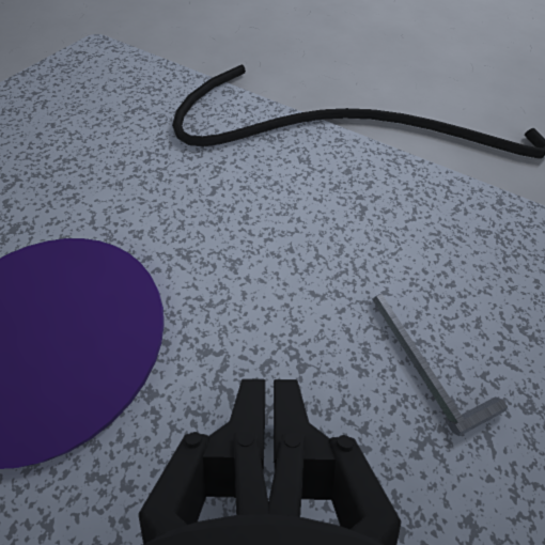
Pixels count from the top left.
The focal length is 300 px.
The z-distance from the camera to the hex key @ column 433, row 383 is 132 millimetres.
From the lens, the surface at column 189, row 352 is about 137 millimetres away.
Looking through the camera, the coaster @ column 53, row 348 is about 130 millimetres away.
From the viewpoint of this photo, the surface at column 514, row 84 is 268 millimetres away.
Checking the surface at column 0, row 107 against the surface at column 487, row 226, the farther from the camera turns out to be the surface at column 0, row 107.
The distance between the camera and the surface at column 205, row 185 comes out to 189 millimetres.
